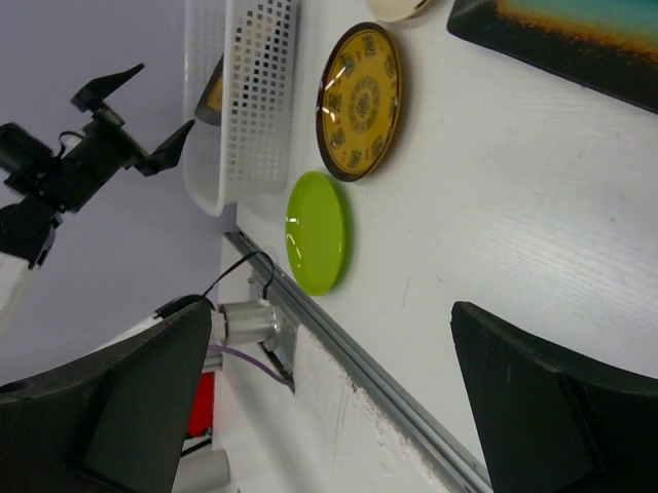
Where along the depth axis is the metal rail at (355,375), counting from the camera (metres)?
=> Looks like 0.442m.
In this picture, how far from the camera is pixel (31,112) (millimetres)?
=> It's roughly 649mm from the lens.
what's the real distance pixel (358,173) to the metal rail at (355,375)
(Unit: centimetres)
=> Around 21.7cm, point to point.
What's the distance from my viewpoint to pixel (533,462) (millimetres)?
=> It's roughly 89mm from the lens.
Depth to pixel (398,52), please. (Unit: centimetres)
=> 36.1cm, roughly.
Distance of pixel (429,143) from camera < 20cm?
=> Nope
